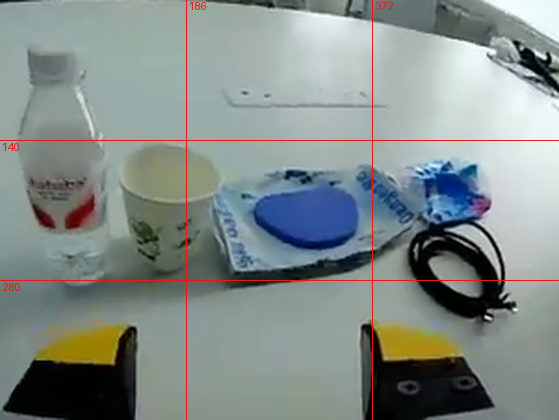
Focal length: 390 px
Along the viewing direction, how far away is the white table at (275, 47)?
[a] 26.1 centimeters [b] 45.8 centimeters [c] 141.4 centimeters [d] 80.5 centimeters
d
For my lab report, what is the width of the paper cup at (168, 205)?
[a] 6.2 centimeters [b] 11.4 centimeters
a
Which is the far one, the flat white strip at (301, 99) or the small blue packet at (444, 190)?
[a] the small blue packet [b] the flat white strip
b
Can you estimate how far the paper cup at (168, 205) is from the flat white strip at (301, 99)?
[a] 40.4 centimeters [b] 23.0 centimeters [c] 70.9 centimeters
a
